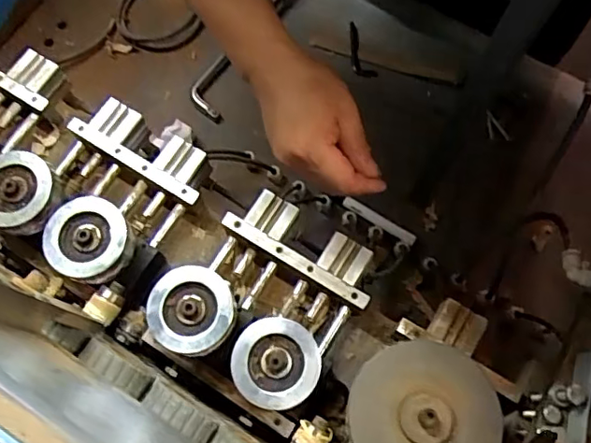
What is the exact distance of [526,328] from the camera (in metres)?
0.70

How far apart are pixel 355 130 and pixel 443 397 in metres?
0.23

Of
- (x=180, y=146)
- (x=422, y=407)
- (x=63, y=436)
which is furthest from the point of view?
(x=180, y=146)

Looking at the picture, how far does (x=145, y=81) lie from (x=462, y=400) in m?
0.62

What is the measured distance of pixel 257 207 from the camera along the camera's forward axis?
1.868 feet

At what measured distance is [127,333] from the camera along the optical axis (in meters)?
0.55

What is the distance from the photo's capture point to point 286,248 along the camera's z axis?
55.7cm

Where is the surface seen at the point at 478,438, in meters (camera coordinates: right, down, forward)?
(0.142, 0.169, 0.441)

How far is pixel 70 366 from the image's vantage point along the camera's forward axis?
1.151 feet

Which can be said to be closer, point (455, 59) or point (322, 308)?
point (322, 308)

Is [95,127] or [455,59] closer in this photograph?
[95,127]

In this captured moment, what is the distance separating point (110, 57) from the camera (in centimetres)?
83.7

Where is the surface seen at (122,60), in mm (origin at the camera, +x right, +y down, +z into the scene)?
(-257, -239, 840)

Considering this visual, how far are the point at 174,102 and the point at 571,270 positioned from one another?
56.7 cm

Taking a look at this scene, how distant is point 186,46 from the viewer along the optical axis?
843 mm

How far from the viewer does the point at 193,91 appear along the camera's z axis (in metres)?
0.81

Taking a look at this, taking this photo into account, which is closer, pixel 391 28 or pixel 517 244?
pixel 517 244

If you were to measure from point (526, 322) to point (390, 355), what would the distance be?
30.8 centimetres

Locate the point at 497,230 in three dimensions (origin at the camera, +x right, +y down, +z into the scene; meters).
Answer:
(0.262, 0.011, 0.733)

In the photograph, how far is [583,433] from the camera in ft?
1.44

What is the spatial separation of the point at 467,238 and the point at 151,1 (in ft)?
1.94

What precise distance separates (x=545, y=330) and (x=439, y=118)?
323 mm

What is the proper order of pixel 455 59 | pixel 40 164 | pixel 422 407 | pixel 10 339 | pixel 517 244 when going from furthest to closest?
pixel 455 59 > pixel 517 244 > pixel 40 164 > pixel 422 407 > pixel 10 339
